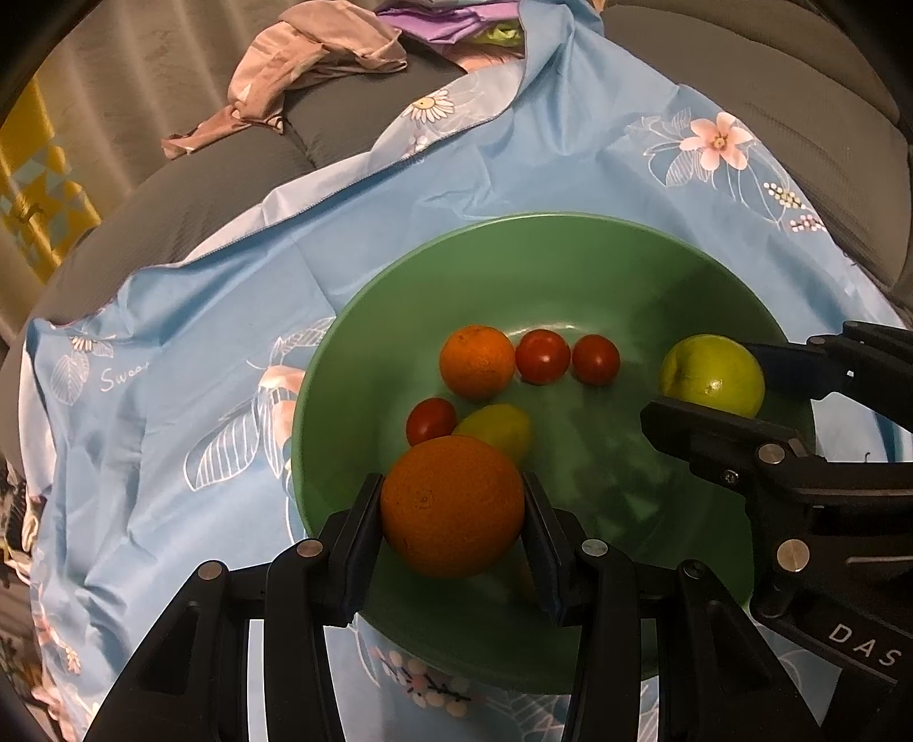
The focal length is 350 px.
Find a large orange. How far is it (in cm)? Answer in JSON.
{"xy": [451, 498], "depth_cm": 9.2}
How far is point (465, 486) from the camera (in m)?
0.09
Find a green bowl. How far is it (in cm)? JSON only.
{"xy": [572, 274], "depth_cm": 18.6}
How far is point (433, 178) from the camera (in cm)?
31.5
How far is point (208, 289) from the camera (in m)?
0.35
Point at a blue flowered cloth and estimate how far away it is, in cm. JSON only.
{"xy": [157, 408], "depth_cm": 26.7}
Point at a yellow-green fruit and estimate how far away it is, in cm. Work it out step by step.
Location: (502, 426)
Edges: (471, 414), (531, 443)
Size in the image = sqrt((531 - 471)^2 + (443 - 414)^2) = 67 px
Actual size ≈ 3.2 cm
Distance from the camera = focal length * actual size / size in the image = 350 * 3.2 / 67 = 16.7 cm
